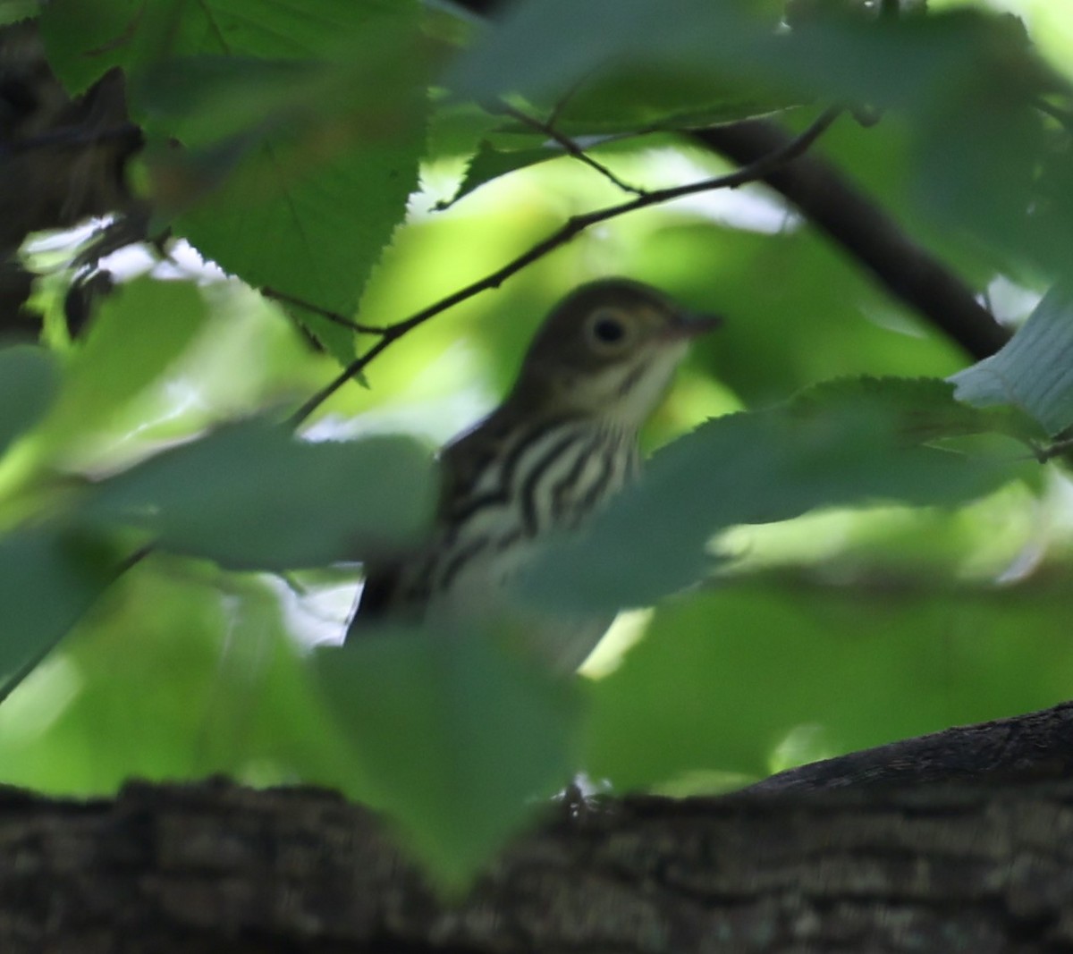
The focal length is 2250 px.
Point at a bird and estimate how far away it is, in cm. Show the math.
Position in the image: (540, 468)
Endpoints: (436, 626), (655, 291)
Size in pixels = √((655 - 436)² + (626 - 291)²) = 400 px
True size ≈ 7.6 cm
Distance = focal length · true size / size in pixels = 2250 · 7.6 / 400 = 42.8 cm
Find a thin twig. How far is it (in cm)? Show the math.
Position in the image: (560, 240)
Endpoints: (290, 421), (839, 112)
Size in pixels = √((839 - 290)² + (421 - 112)²) = 630 px
True size ≈ 9.6 cm
Distance = focal length · true size / size in pixels = 2250 · 9.6 / 630 = 34.3 cm
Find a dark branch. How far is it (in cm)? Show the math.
Position in the image: (864, 234)
Endpoints: (718, 127), (1001, 346)
Size in pixels = √((1001 - 718)² + (346 - 127)²) = 358 px
True size ≈ 7.3 cm
Distance = focal length · true size / size in pixels = 2250 · 7.3 / 358 = 45.9 cm
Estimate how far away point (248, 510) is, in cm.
20.2
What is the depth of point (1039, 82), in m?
0.203
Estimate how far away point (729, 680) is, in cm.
44.1
